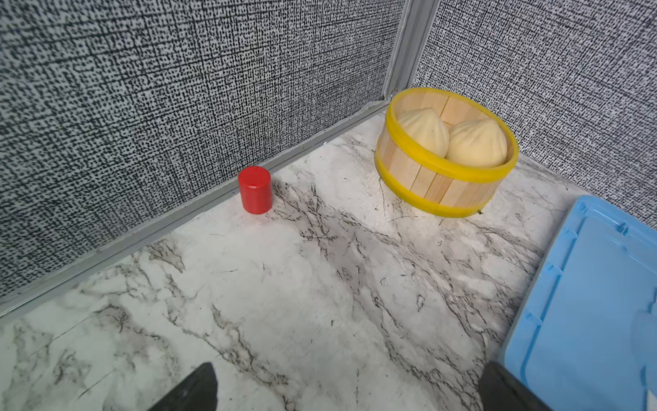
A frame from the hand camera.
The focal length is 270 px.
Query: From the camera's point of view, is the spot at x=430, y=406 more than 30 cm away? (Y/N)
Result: N
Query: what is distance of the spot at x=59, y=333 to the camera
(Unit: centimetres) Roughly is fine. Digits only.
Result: 19
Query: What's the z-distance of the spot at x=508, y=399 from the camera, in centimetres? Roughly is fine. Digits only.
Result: 7
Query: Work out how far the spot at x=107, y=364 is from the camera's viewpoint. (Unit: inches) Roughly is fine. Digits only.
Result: 7
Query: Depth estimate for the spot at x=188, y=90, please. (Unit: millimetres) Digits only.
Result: 282
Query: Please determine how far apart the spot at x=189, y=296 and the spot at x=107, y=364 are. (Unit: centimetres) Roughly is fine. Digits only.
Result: 6
